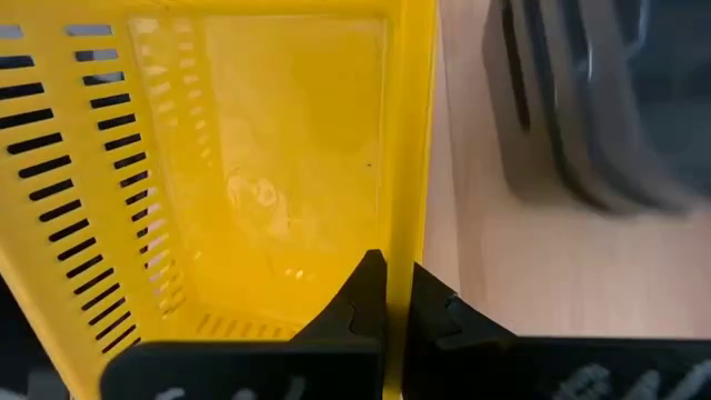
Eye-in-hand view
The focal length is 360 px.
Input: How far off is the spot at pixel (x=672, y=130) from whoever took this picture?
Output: 191 millimetres
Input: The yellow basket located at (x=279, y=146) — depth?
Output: 187 millimetres
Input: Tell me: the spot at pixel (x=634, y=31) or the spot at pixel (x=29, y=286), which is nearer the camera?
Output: the spot at pixel (x=29, y=286)
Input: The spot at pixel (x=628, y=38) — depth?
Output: 197 millimetres
